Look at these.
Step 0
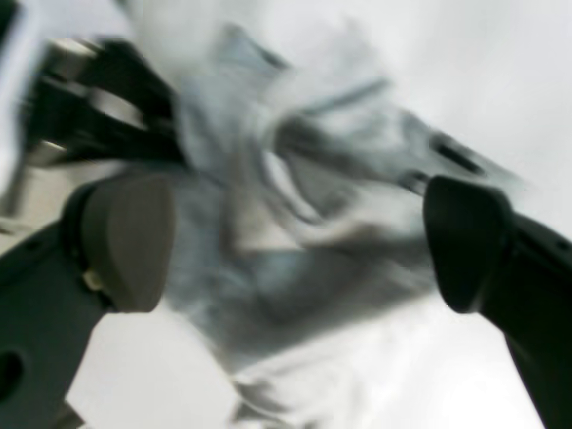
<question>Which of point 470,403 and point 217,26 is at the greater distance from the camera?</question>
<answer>point 217,26</answer>
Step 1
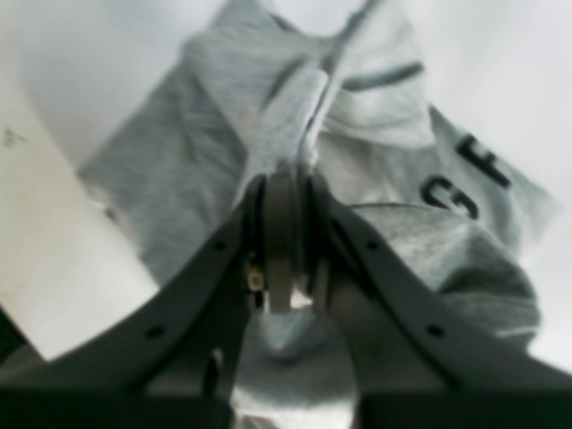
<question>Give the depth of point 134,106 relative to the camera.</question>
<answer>9.3 in</answer>
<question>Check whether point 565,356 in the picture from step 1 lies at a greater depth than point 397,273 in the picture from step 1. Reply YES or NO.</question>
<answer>YES</answer>
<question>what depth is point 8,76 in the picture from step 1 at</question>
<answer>9.9 in</answer>
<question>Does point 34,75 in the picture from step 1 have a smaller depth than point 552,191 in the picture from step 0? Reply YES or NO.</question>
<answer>NO</answer>
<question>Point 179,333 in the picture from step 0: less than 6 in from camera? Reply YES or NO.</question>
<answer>NO</answer>
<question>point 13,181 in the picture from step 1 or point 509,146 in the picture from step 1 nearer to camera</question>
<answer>point 509,146 in the picture from step 1</answer>
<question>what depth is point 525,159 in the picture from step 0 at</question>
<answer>8.4 in</answer>
